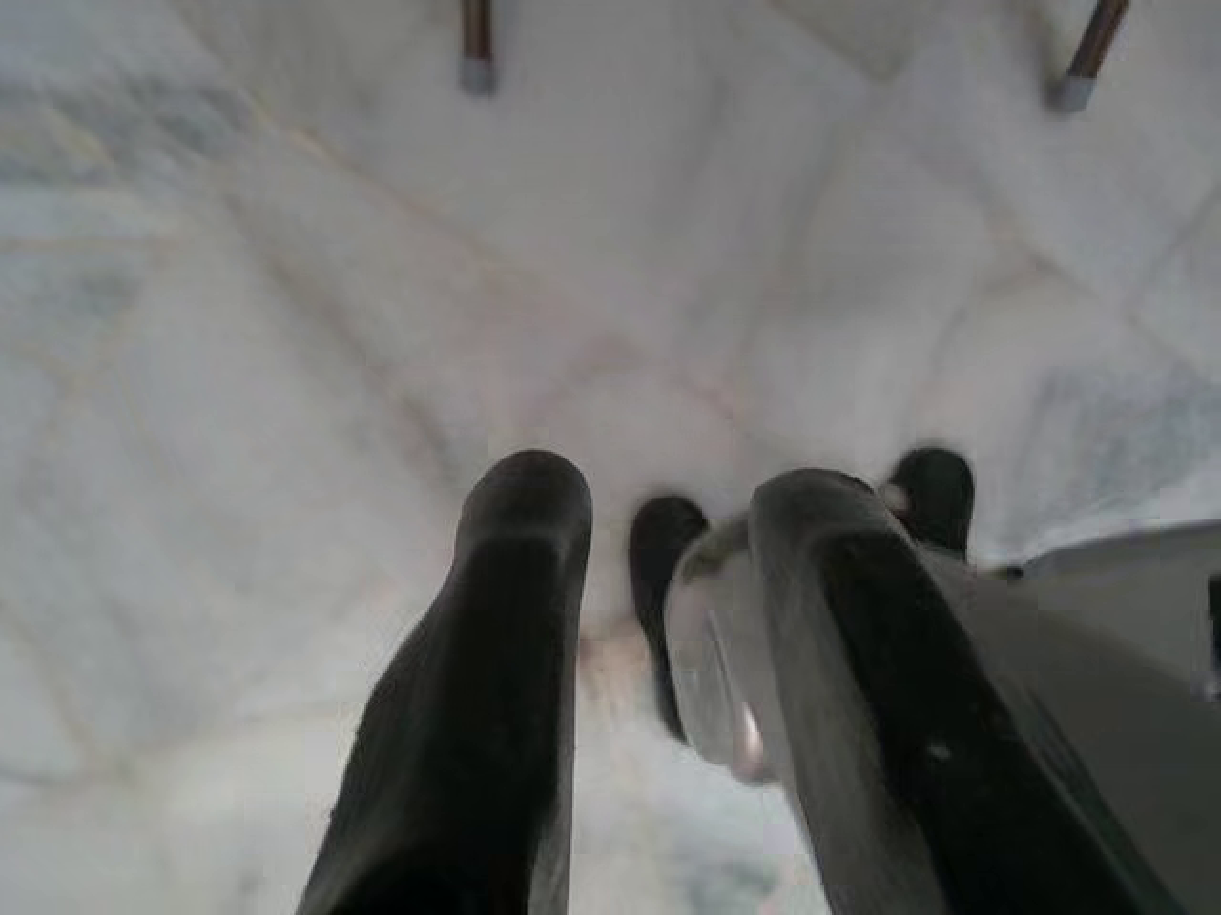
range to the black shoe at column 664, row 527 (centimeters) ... 58
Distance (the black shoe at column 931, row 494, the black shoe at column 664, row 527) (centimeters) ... 21
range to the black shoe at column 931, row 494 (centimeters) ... 60
